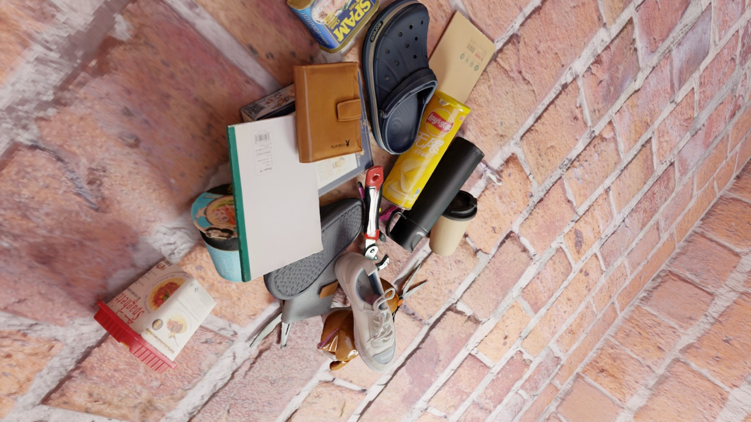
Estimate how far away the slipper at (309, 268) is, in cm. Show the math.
Edge pixels: (360, 200), (271, 294)
Real size parallel to the image plane: about 21.6 cm
Size in the image = sqrt((360 - 271)^2 + (294 - 200)^2) = 129 px
Focal length: about 540 px
Depth = focal length * real size / size in the image = 540 * 21.6 / 129 = 90.4 cm
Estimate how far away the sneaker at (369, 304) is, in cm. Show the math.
Edge pixels: (351, 251), (384, 370)
Real size parallel to the image plane: about 22.3 cm
Size in the image = sqrt((384 - 351)^2 + (370 - 251)^2) = 123 px
Depth = focal length * real size / size in the image = 540 * 22.3 / 123 = 97.9 cm
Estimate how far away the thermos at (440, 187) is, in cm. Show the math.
Edge pixels: (472, 143), (398, 244)
Real size parallel to the image plane: about 24.5 cm
Size in the image = sqrt((472 - 398)^2 + (244 - 143)^2) = 125 px
Depth = focal length * real size / size in the image = 540 * 24.5 / 125 = 105.8 cm
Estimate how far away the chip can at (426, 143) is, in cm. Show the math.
Edge pixels: (455, 98), (391, 203)
Real size parallel to the image plane: about 22.0 cm
Size in the image = sqrt((455 - 391)^2 + (203 - 98)^2) = 123 px
Depth = focal length * real size / size in the image = 540 * 22.0 / 123 = 96.6 cm
